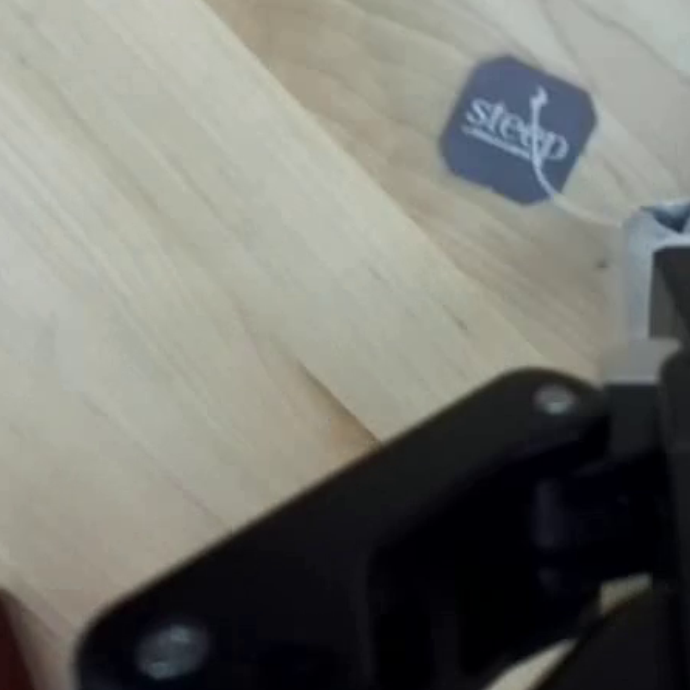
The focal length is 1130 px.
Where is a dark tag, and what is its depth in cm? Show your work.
Location: (494, 141)
Opposite edges: (456, 102), (577, 159)
Span in pixels = √((577 - 456)² + (159 - 102)²) = 134 px
Physical span ≈ 2.8 cm
Distance from the camera = focal length × physical span / span in pixels = 1130 × 2.8 / 134 = 23.6 cm
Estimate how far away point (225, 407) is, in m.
0.26
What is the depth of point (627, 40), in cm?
22.9
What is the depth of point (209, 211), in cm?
24.3
